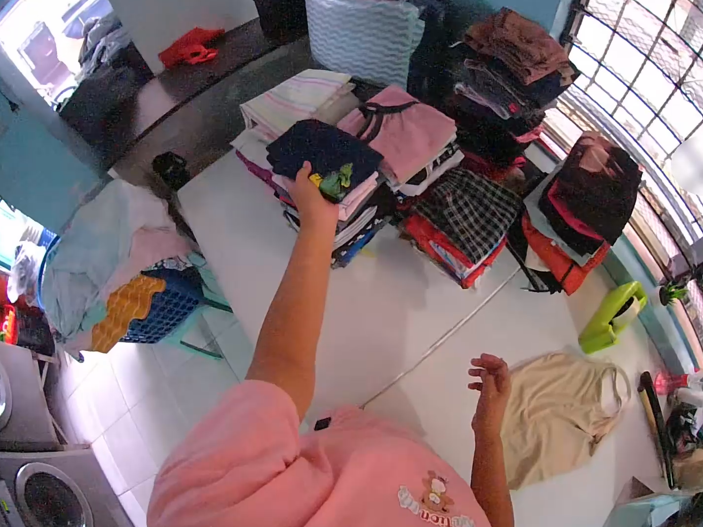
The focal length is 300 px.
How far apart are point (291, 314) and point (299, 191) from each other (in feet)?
0.579

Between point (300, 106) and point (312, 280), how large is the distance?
1.321ft

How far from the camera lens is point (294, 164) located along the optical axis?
47.1 cm

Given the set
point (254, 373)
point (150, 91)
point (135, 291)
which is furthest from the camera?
point (150, 91)

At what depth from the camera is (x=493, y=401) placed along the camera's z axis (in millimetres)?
380

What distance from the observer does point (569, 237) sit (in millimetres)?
453

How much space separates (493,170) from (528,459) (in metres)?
0.678

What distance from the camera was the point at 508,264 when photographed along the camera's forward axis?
2.020 ft

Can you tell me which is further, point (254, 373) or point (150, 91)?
point (150, 91)

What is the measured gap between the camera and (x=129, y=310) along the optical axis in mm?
611

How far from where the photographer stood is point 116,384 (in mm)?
1224

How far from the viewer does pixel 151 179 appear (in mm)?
702

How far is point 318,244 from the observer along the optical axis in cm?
41.3

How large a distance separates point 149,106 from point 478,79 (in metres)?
0.894

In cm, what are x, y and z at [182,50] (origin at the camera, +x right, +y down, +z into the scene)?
(-58.5, -72.9, 71.7)

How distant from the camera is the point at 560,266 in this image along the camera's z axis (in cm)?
49.1

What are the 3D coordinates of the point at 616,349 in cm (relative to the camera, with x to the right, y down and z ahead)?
(61.4, 20.1, 47.4)

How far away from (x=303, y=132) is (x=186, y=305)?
70.6 centimetres

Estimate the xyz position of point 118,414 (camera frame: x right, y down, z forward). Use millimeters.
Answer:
(-1337, 856, 1164)

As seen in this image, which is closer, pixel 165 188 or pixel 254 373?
pixel 254 373

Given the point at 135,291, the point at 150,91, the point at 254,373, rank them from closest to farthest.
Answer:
the point at 254,373
the point at 135,291
the point at 150,91

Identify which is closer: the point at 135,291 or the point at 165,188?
the point at 135,291

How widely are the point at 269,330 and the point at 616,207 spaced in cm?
57.3
